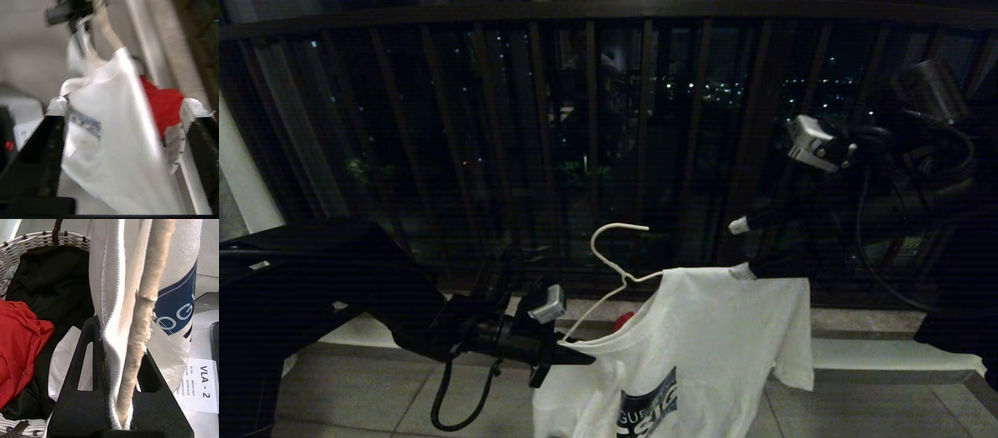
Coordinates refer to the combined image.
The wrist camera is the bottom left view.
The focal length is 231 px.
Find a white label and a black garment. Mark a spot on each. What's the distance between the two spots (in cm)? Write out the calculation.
White label: pixel (200, 386), depth ≈ 43.8 cm
Black garment: pixel (51, 287), depth ≈ 43.7 cm
Difference in the image plane ≈ 34.0 cm
Depth difference = 43.8 − 43.7 = 0.1 cm
Distance = √(difference in the image plane² + depth difference²) = √(34.0² + 0.1²) = 34.0 cm
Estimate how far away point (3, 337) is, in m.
0.348
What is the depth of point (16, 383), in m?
0.360
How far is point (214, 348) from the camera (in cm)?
47.6
